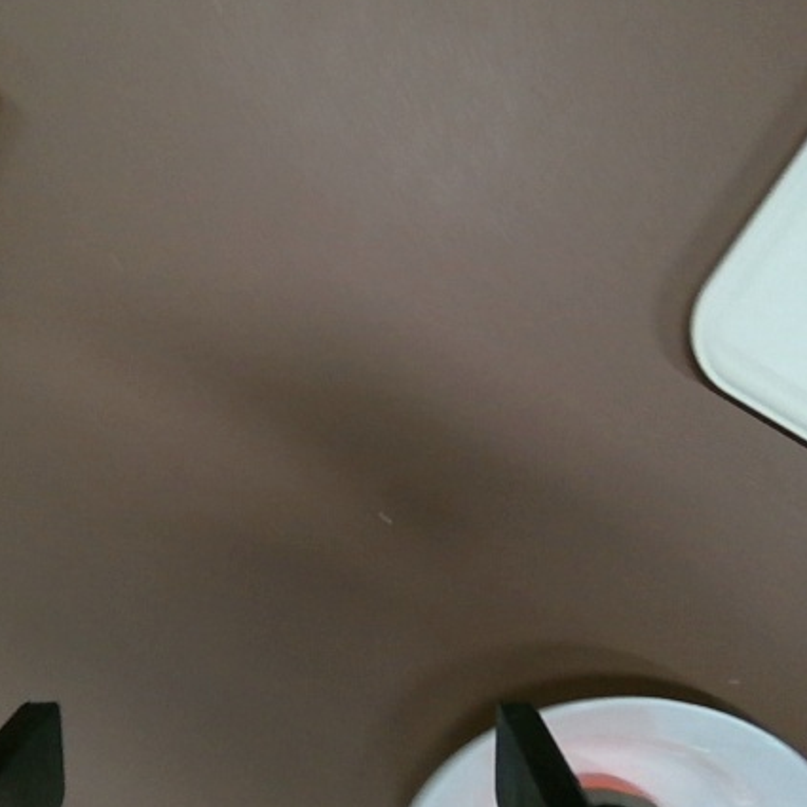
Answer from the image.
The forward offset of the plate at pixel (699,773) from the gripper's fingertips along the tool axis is 8in.
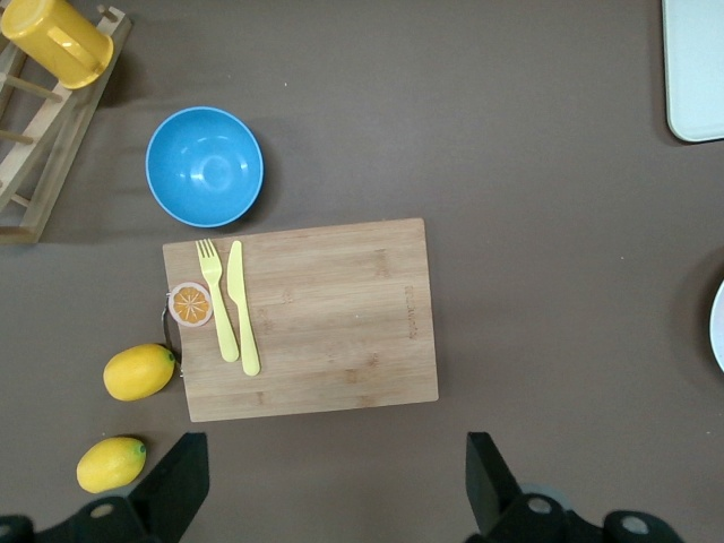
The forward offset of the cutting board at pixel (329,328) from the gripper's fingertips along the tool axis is 16in.
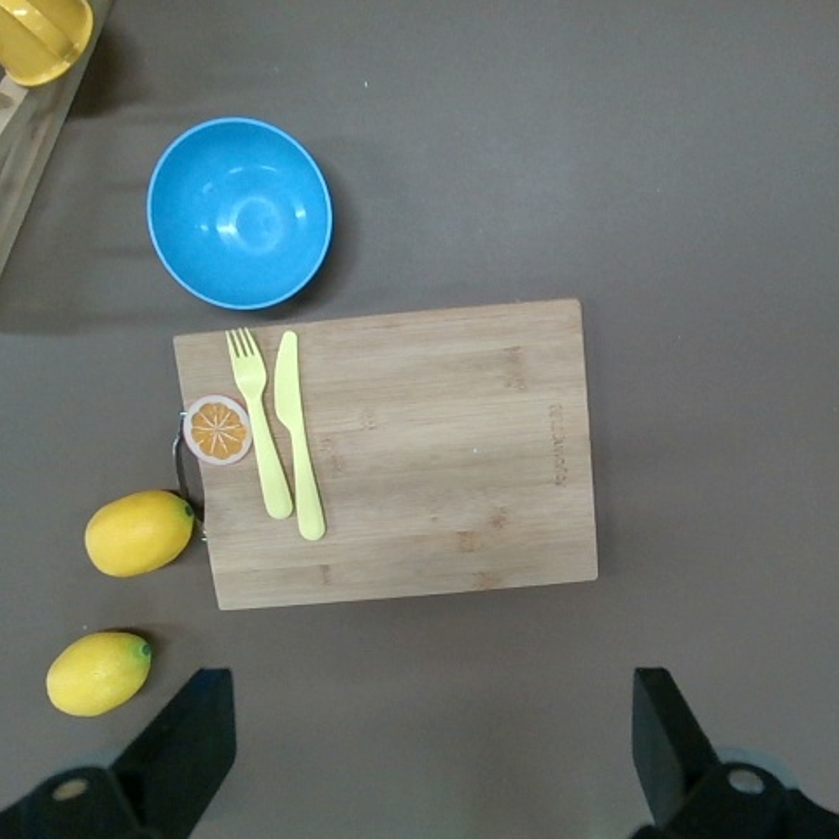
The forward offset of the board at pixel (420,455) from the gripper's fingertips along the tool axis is 16in.
